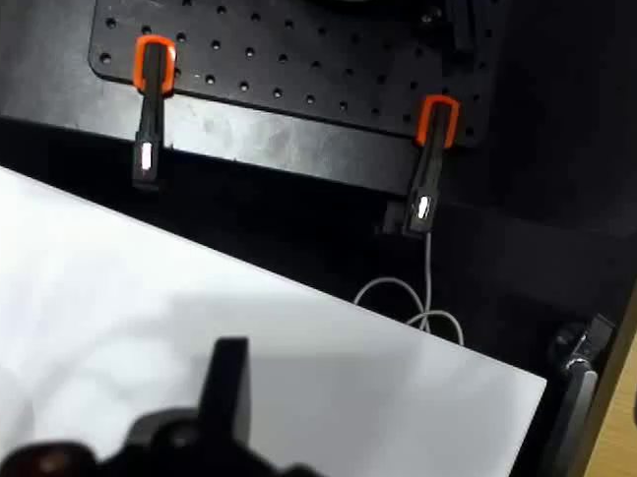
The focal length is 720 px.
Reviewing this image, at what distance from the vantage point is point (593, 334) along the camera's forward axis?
1498 mm

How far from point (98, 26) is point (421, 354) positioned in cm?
40.0

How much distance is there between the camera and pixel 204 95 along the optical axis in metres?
0.608

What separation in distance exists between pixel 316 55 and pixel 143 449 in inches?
21.02

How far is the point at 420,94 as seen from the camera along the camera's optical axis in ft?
2.051

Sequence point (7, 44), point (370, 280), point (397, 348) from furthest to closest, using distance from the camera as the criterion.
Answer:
point (370, 280) → point (397, 348) → point (7, 44)

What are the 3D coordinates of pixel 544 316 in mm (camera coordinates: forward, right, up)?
(1609, 504, -175)

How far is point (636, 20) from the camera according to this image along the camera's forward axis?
28.59 inches

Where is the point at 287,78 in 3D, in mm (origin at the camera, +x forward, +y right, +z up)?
(611, -26, 133)

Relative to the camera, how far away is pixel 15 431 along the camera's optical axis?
61.7 cm

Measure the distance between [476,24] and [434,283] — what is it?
1.009 m

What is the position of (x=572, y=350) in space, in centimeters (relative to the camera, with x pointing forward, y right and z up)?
(153.6, 54.0, -24.0)

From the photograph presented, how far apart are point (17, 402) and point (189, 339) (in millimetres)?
158

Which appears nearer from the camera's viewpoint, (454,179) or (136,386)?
(136,386)

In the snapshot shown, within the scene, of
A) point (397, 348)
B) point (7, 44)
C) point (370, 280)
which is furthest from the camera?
point (370, 280)

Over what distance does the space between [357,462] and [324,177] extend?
267 mm

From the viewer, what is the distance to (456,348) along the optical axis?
67.6 cm

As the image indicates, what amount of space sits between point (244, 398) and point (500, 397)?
595 mm

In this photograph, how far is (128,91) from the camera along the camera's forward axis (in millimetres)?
612

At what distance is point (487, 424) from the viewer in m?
0.684

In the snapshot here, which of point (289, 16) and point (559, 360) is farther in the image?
point (559, 360)

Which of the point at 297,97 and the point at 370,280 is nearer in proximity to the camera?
the point at 297,97

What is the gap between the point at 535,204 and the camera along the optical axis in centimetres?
71.5
